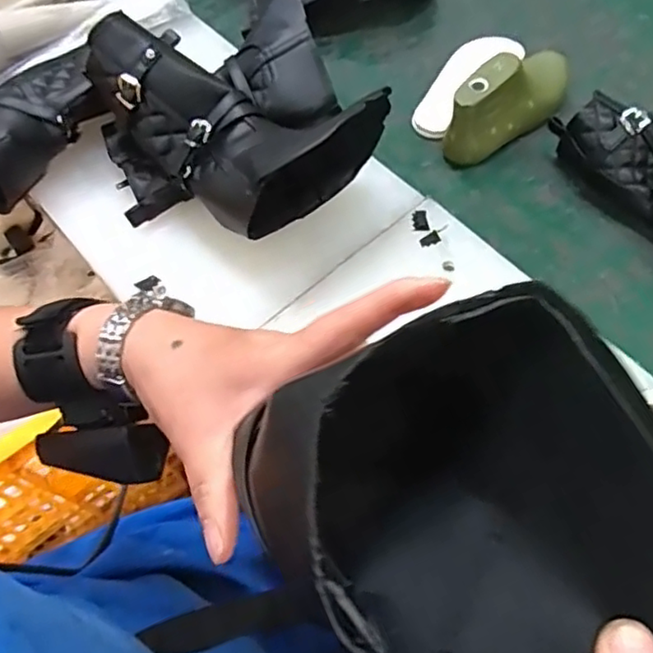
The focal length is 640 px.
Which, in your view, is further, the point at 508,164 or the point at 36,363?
the point at 508,164

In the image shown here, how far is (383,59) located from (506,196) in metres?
0.22

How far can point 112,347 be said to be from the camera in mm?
287

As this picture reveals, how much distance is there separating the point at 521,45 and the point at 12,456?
64.4 centimetres

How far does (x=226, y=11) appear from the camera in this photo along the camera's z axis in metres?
0.72

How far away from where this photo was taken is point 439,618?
0.658ft

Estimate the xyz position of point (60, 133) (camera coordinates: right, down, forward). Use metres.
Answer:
(-0.225, -0.163, 0.528)

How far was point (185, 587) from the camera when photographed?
43.7cm

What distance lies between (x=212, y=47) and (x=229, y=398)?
51.4 centimetres

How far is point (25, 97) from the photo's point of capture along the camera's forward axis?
0.53 metres

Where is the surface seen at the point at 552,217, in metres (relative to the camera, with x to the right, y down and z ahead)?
(0.204, -0.099, 0.581)

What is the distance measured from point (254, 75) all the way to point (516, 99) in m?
0.24

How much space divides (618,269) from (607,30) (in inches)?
11.85

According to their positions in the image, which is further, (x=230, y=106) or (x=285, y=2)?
(x=285, y=2)

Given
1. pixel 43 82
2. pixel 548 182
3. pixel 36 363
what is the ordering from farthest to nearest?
pixel 548 182, pixel 43 82, pixel 36 363

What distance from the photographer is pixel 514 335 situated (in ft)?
0.74

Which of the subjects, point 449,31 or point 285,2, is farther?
point 449,31

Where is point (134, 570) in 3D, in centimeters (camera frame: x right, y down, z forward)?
(-13.4, 17.0, 44.6)

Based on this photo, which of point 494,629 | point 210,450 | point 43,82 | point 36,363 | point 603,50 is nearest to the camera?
point 494,629

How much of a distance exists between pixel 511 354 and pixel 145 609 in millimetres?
306

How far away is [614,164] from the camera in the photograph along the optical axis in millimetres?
548

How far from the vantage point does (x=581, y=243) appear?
56.6 centimetres

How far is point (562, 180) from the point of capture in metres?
0.59
